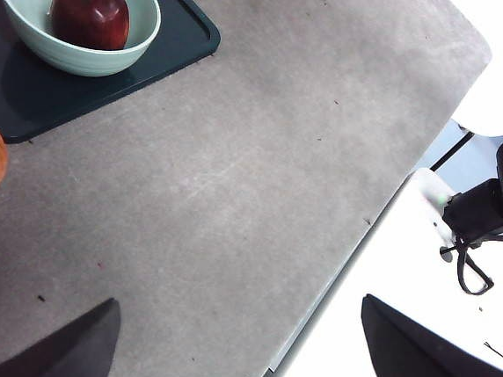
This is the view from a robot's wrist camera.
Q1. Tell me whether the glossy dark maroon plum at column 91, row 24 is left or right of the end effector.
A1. left

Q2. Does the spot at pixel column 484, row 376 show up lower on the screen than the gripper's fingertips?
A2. yes

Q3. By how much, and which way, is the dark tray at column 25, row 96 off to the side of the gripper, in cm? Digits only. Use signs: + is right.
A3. -17.3

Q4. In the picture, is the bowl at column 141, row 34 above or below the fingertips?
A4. above

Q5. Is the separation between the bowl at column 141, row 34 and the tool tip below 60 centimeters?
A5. yes

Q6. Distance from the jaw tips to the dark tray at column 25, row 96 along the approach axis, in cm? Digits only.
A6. 22.6

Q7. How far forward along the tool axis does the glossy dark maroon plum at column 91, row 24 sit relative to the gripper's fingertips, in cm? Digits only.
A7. 23.9

